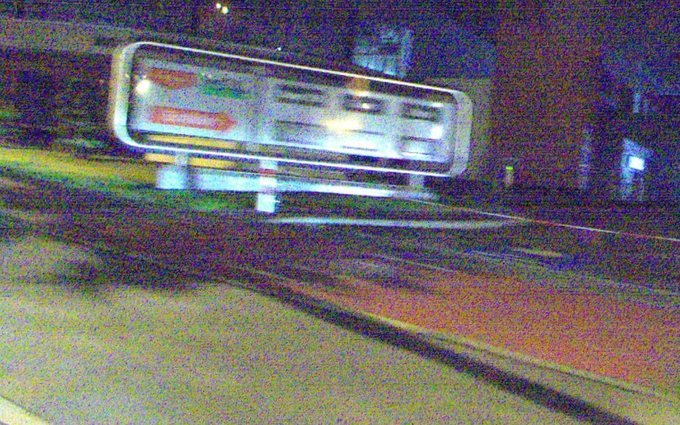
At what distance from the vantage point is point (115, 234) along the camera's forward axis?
362 inches

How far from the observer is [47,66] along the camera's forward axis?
45202 millimetres

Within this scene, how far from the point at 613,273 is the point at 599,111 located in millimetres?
40355

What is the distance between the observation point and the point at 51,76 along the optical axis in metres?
45.5

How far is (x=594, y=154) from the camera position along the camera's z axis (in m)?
41.9

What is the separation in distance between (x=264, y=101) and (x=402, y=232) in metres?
5.26

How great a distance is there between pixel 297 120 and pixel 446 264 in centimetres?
752

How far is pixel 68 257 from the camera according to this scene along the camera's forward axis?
7748 millimetres

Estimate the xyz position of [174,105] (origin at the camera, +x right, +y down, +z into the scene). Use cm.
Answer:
(-342, -218, 1486)

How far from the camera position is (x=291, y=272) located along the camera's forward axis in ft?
25.1

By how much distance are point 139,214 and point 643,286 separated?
306 inches

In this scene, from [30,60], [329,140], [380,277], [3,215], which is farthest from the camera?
[30,60]

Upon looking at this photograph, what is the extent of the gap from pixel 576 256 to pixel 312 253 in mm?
4466

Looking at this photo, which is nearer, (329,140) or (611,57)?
(329,140)

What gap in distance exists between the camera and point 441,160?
16859 millimetres

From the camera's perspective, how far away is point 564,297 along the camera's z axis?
750cm

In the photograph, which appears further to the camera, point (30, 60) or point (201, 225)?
point (30, 60)

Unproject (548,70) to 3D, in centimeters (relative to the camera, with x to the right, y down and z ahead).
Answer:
(1313, -861, 4091)

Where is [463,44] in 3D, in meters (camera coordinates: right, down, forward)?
(9.49, -12.46, 50.93)

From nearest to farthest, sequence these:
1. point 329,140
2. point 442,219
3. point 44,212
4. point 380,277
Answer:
point 380,277 → point 44,212 → point 442,219 → point 329,140

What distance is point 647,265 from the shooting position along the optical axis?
33.4 ft

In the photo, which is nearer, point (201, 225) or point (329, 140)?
point (201, 225)

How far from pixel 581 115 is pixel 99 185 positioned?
1262 inches
